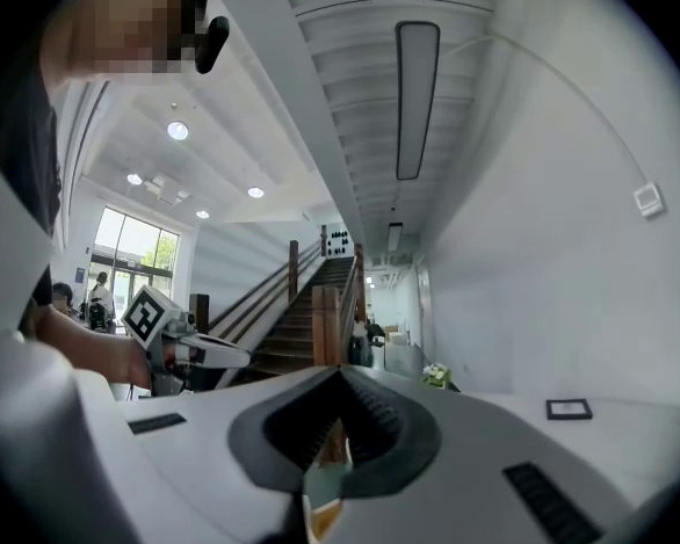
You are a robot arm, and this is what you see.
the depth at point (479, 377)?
About 120.5 centimeters.

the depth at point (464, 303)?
About 164.8 centimeters.

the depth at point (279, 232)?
About 337.6 centimeters.

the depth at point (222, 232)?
About 199.1 centimeters.

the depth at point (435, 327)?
About 273.1 centimeters.

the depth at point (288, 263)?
About 353.0 centimeters.

